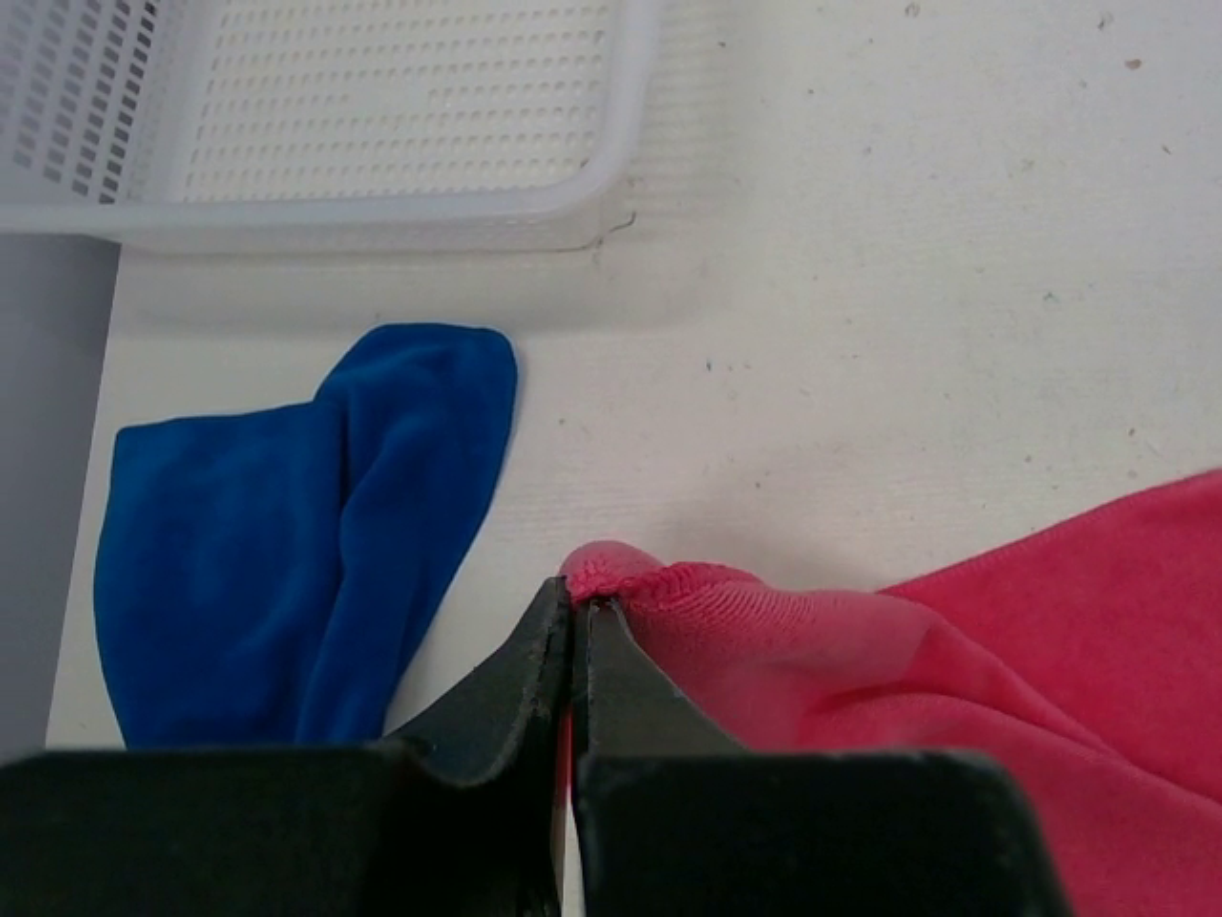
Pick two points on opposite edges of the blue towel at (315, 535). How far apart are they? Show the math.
Real span ≈ 16.8 cm
Opposite edges: (102, 535), (474, 535)
Span in pixels = 474 − 102 = 372 px
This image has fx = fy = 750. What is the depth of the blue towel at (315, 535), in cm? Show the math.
Distance = focal length × real span / span in pixels = 750 × 16.8 / 372 = 33.9 cm
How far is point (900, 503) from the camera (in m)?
0.33
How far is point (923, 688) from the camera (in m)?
0.30
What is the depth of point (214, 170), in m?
0.44
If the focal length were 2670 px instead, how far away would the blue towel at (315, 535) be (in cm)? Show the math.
Distance = focal length × real span / span in pixels = 2670 × 16.8 / 372 = 120.6 cm
